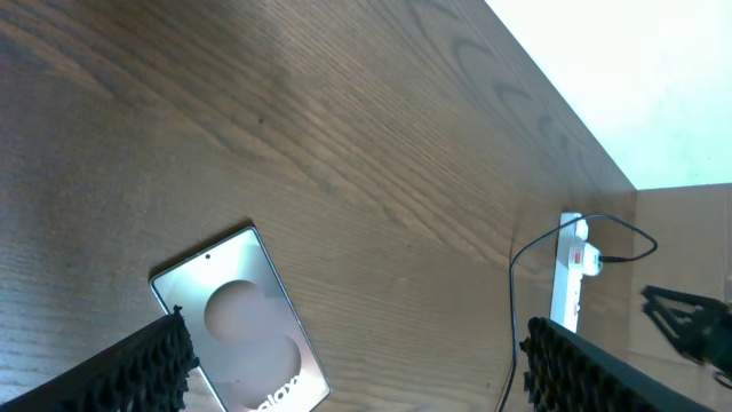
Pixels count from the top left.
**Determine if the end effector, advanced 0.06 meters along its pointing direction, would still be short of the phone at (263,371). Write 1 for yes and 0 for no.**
1

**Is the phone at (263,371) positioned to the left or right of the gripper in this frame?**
Left.

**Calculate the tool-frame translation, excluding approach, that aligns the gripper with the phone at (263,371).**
Left by 0.081 meters and down by 0.169 meters.

